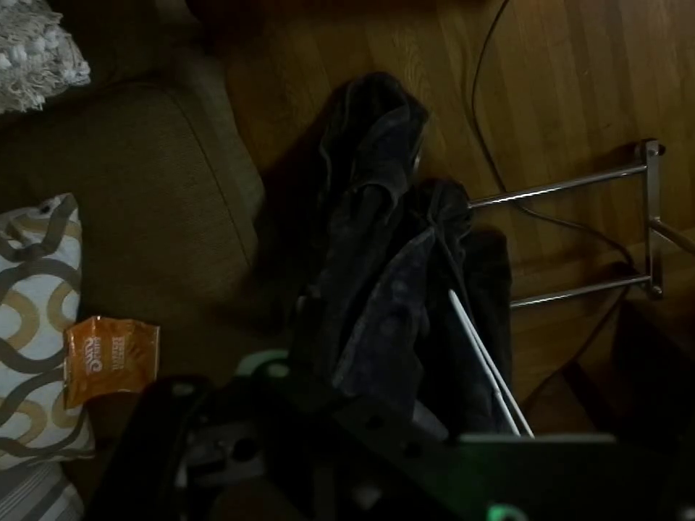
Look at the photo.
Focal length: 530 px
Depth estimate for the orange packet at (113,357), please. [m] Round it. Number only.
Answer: 0.86
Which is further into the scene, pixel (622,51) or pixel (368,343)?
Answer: pixel (622,51)
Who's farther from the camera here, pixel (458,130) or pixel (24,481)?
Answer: pixel (458,130)
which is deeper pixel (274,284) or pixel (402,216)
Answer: pixel (402,216)
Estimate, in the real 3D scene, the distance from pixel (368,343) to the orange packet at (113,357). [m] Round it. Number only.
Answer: 0.47
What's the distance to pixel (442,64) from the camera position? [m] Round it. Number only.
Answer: 1.13
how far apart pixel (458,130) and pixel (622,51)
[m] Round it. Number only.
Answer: 0.38
